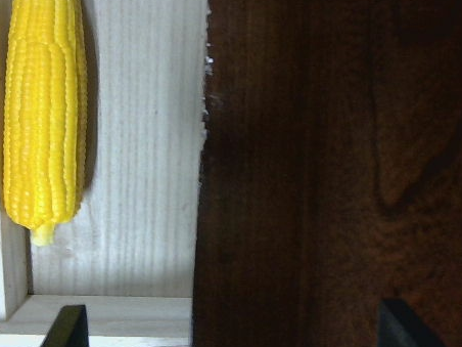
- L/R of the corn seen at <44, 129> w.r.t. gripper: Left.
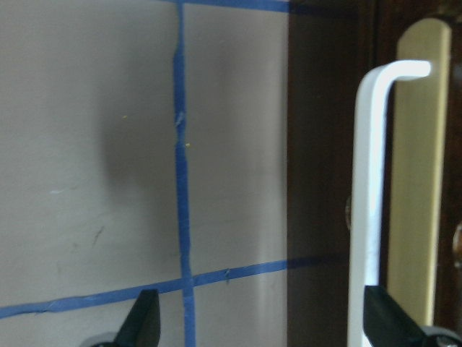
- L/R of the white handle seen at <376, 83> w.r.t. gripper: Right.
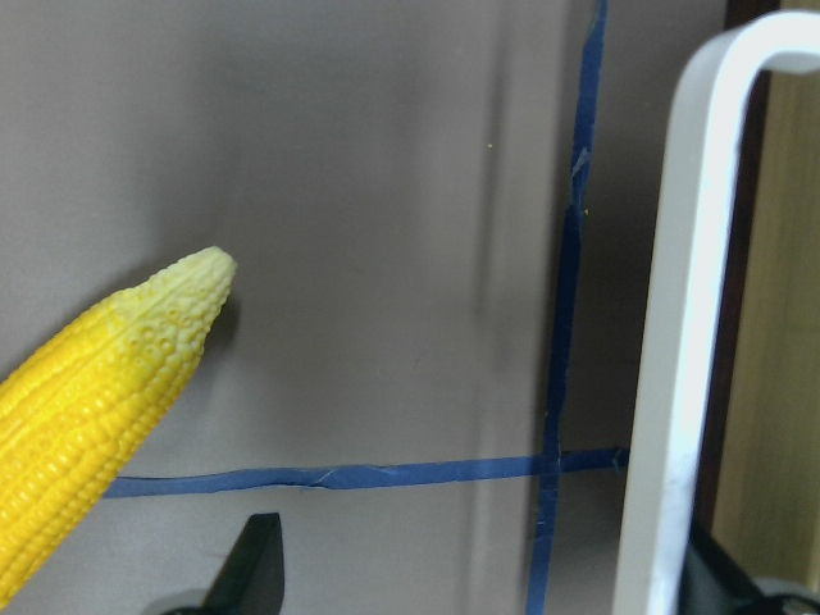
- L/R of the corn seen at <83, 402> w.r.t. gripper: Left.
